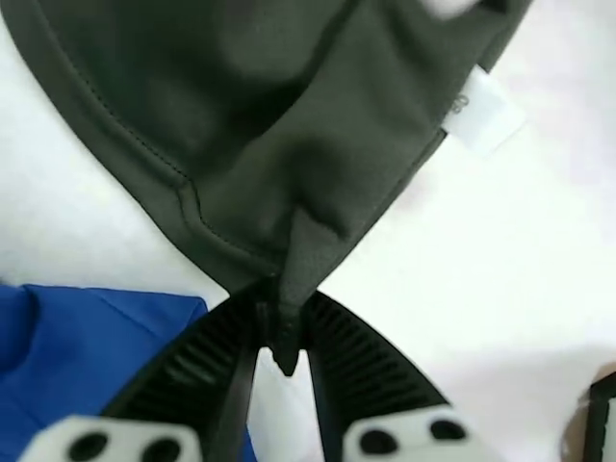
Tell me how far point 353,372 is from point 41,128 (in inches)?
5.02

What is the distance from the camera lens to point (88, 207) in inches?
6.11

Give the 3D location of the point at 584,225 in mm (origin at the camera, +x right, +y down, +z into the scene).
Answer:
(100, -2, 158)

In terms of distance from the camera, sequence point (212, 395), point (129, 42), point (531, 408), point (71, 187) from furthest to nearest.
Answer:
1. point (531, 408)
2. point (71, 187)
3. point (129, 42)
4. point (212, 395)

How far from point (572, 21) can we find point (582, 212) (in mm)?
64

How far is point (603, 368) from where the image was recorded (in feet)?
0.60

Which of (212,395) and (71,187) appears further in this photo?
(71,187)

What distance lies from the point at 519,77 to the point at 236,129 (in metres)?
0.09

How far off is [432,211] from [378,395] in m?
0.09

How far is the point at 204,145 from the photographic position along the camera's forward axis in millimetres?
139

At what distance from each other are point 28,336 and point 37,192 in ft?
0.17

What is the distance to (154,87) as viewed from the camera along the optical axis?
130mm

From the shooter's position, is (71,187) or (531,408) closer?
(71,187)

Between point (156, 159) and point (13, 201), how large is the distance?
5.8 centimetres

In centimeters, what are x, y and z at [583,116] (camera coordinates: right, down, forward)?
(9.0, -3.7, 14.2)

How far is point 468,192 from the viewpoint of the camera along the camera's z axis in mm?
153

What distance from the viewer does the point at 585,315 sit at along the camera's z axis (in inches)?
6.80

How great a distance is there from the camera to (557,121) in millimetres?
143

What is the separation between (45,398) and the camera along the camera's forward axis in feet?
0.49

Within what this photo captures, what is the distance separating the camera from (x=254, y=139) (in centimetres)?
13.5

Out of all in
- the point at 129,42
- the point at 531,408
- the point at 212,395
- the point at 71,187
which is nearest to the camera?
the point at 212,395

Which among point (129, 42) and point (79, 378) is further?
point (79, 378)

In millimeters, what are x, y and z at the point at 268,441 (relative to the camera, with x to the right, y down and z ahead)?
(-16, 85, 176)
